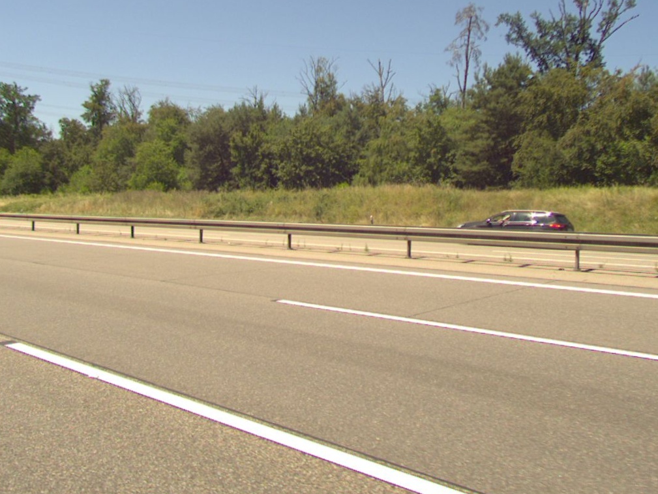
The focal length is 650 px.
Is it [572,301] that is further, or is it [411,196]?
[411,196]

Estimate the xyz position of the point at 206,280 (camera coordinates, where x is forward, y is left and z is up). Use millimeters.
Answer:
(11204, 2125, -567)

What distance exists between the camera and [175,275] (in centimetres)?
1180

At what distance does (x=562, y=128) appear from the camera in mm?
56214

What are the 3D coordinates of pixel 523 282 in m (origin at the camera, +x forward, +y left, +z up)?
(11.07, -3.19, -0.55)

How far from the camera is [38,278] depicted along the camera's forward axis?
36.5 ft

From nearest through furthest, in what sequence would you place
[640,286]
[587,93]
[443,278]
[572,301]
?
[572,301]
[640,286]
[443,278]
[587,93]

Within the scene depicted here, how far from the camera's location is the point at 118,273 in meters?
12.1

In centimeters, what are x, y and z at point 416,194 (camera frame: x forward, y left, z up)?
(4375, -578, 341)

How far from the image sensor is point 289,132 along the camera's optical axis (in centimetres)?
6708

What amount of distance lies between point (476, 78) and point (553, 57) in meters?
16.0

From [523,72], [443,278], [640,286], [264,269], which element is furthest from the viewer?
[523,72]

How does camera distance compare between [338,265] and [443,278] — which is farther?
[338,265]

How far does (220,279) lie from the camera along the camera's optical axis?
36.7 ft

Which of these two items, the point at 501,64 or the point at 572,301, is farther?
the point at 501,64

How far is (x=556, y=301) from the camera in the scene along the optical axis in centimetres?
919

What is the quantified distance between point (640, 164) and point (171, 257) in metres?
40.1

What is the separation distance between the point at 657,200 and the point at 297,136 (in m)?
38.8

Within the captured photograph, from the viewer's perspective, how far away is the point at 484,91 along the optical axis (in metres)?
54.8

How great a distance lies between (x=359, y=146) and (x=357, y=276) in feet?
219

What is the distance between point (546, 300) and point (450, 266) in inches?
174

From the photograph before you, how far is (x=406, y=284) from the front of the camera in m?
10.8

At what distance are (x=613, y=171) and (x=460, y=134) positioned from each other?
51.4 ft
